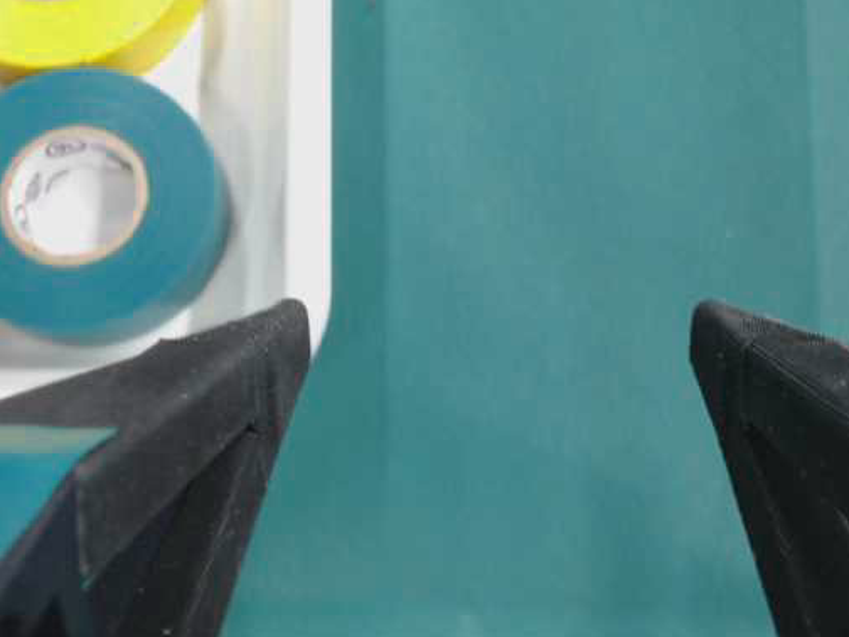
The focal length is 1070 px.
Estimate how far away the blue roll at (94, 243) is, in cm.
27.8
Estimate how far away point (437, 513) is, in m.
0.271
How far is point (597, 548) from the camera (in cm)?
26.9
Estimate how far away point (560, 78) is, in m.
0.303
